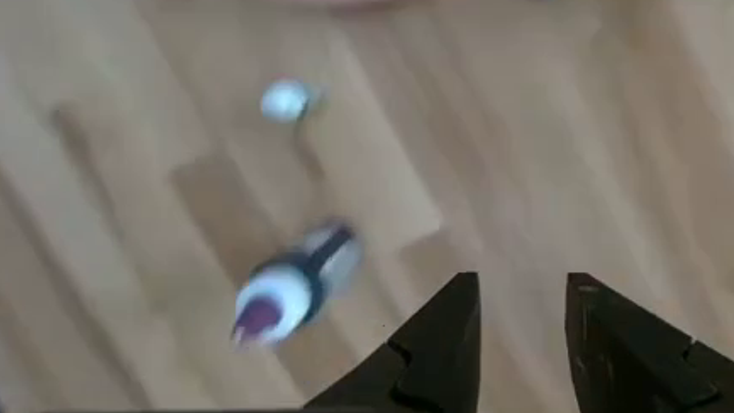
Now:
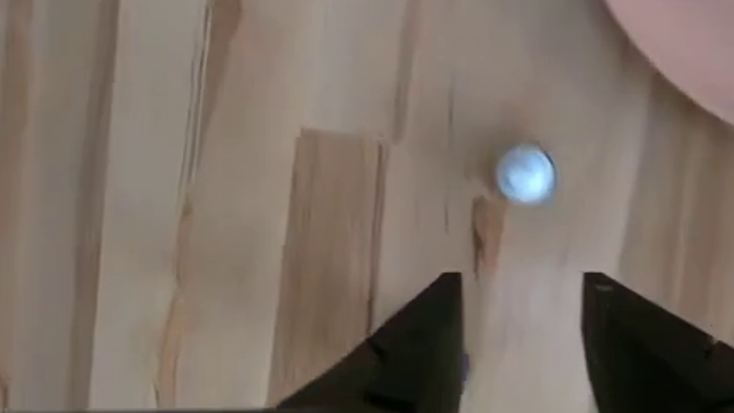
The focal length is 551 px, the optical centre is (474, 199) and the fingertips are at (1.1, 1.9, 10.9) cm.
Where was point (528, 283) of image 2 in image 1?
[354, 170]
